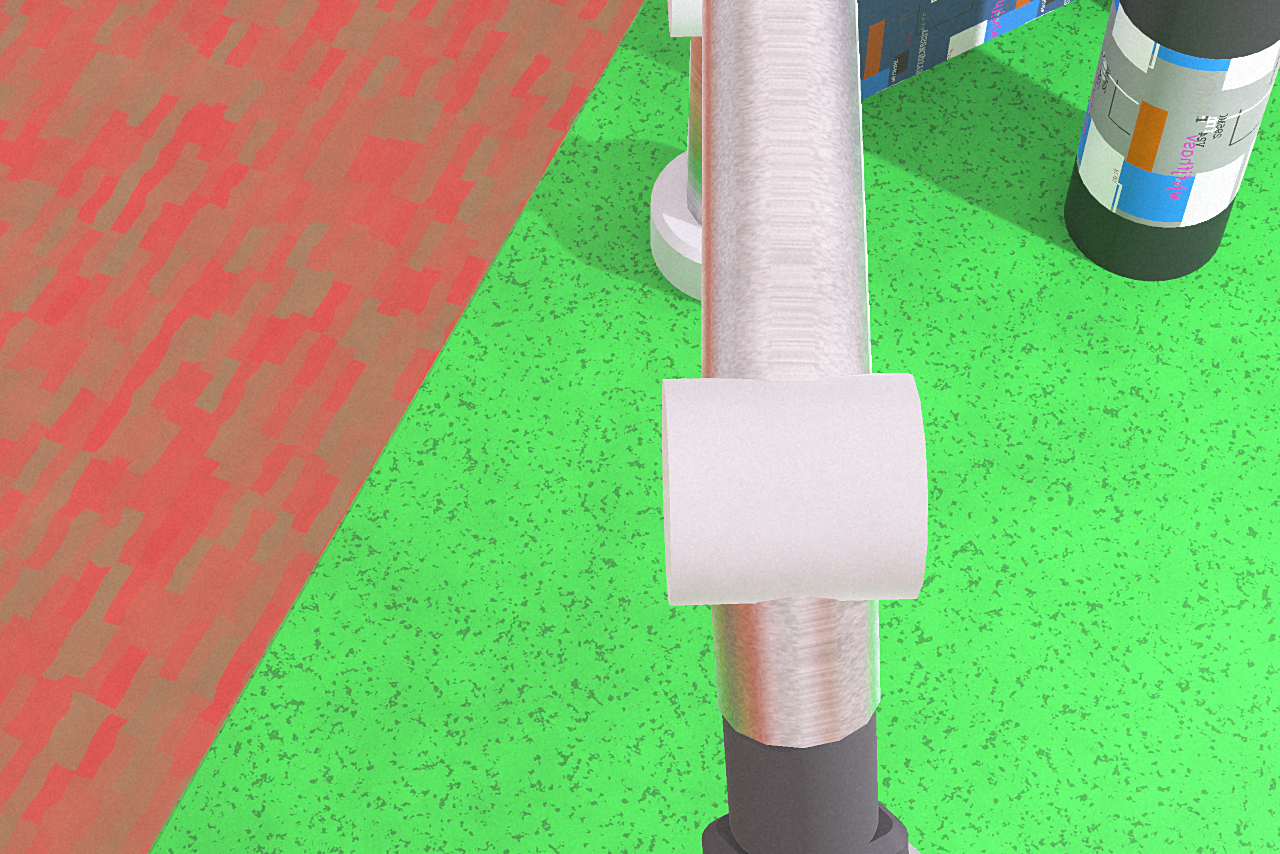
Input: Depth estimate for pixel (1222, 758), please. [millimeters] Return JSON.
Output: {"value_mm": 943}
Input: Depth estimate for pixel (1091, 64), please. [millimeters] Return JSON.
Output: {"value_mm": 1161}
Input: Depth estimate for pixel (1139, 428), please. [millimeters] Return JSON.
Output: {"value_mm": 1036}
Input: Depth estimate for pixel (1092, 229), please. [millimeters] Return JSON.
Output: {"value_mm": 1075}
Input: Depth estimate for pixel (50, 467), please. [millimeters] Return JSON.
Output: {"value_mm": 2075}
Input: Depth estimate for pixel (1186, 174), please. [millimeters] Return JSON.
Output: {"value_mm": 1019}
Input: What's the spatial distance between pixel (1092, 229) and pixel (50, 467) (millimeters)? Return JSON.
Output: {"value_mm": 1252}
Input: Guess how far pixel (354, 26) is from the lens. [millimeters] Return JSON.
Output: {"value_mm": 2384}
